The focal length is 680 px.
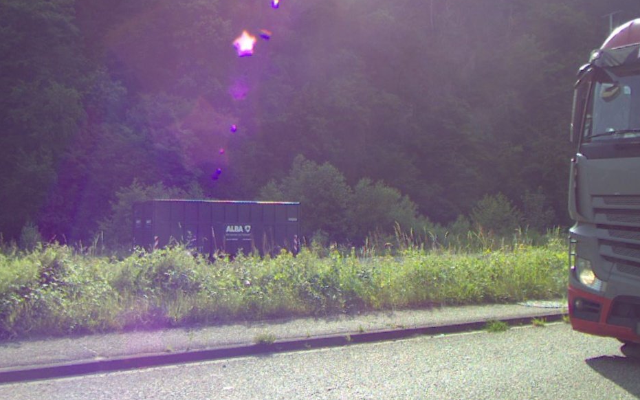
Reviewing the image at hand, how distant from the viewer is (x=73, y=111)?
2954 inches

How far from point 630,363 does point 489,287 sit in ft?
14.9

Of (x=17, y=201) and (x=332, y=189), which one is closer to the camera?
(x=332, y=189)

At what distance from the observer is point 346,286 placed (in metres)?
10.0

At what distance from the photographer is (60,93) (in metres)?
75.0

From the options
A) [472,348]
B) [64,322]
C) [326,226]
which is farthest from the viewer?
[326,226]

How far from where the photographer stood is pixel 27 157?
7011 cm

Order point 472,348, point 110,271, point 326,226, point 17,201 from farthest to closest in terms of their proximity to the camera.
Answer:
point 17,201 → point 326,226 → point 110,271 → point 472,348

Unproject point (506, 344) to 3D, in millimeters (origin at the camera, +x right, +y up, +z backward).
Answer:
(1951, -1497, -7720)

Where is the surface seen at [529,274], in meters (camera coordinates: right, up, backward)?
(3.60, -1.27, -12.76)

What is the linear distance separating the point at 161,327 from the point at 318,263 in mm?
3418

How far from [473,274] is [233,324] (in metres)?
5.41

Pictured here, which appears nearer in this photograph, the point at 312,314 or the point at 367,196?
the point at 312,314

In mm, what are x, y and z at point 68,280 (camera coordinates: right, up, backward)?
(-3092, -960, -7948)

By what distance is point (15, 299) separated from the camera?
7.06 m

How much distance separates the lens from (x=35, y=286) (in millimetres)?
7305

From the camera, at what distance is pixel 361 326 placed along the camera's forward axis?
8045 mm

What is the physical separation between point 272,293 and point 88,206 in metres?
70.4

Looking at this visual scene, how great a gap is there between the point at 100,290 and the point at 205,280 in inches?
63.5

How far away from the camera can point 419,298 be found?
10.5 metres

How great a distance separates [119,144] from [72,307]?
238ft

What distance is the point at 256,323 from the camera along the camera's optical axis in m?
7.78

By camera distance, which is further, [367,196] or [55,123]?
[55,123]
